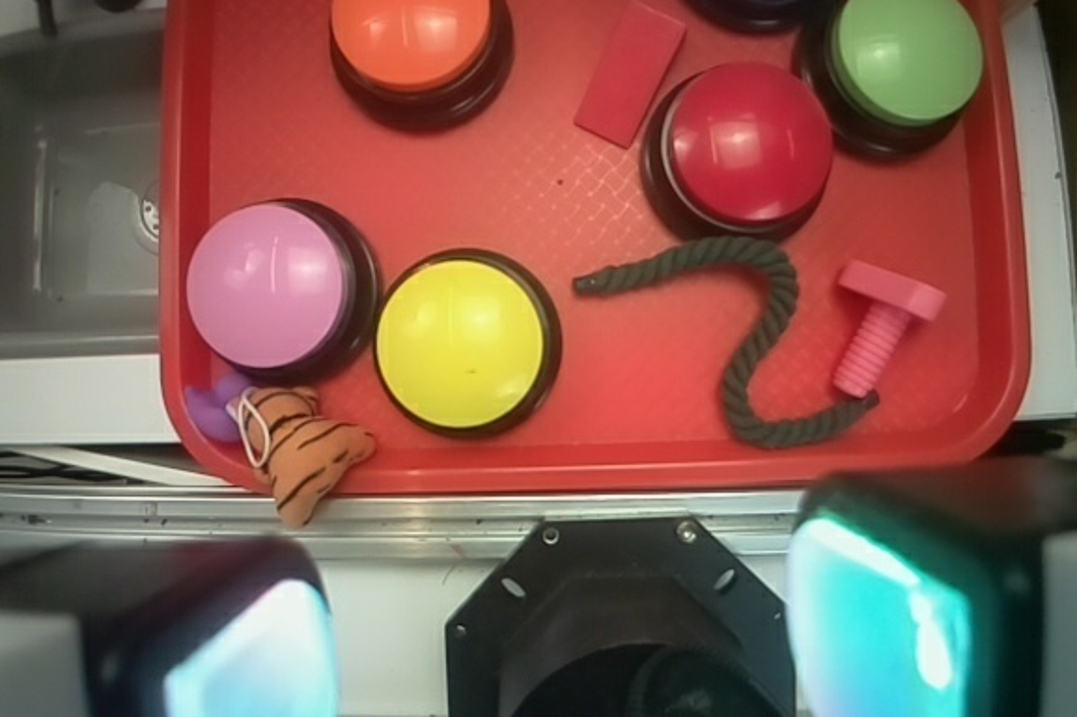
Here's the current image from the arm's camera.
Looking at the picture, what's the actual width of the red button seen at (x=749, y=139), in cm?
about 7.5 centimetres
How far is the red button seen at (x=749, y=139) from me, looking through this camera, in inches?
about 10.4 inches
